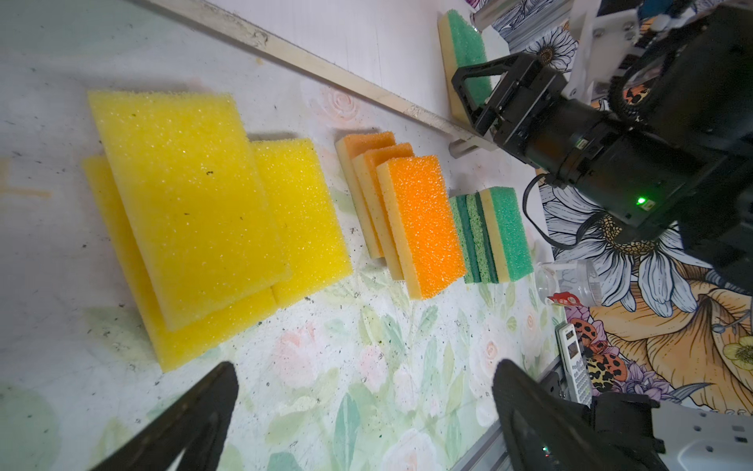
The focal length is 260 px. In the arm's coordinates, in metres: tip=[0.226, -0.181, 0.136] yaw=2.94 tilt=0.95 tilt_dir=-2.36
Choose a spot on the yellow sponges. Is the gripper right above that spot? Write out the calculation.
Yellow sponges: at (183, 204)
Spot straight below the gripper: (255, 344)
Error right in the image ≈ -0.059 m
Error up in the image ≈ 0.073 m
Image right, in the arm's axes = (cos(yaw), sin(yaw)) = (cos(2.94), sin(2.94)) = (-0.980, 0.200)
Image up, in the arm's axes = (-sin(yaw), cos(yaw)) = (-0.200, -0.980)
Move = error right * image right + error up * image up = -0.059 * (-0.980, 0.200) + 0.073 * (-0.200, -0.980) = (0.043, -0.083) m
New position = tip + move = (0.226, -0.181) + (0.043, -0.083) = (0.269, -0.264) m
Length of the move = sqrt(0.043^2 + (-0.083)^2) = 0.093 m
Lined up (within 0.02 m)? 0.093 >= 0.02, so no
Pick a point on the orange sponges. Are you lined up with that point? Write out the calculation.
Orange sponges: at (420, 220)
Spot straight below the gripper: (255, 344)
Error right in the image ≈ 0.110 m
Error up in the image ≈ 0.092 m
Image right, in the arm's axes = (cos(yaw), sin(yaw)) = (cos(2.94), sin(2.94)) = (-0.980, 0.200)
Image up, in the arm's axes = (-sin(yaw), cos(yaw)) = (-0.200, -0.980)
Move = error right * image right + error up * image up = 0.110 * (-0.980, 0.200) + 0.092 * (-0.200, -0.980) = (-0.126, -0.068) m
New position = tip + move = (0.226, -0.181) + (-0.126, -0.068) = (0.100, -0.249) m
Length of the move = sqrt((-0.126)^2 + (-0.068)^2) = 0.143 m
Lined up (within 0.02 m)? 0.143 >= 0.02, so no
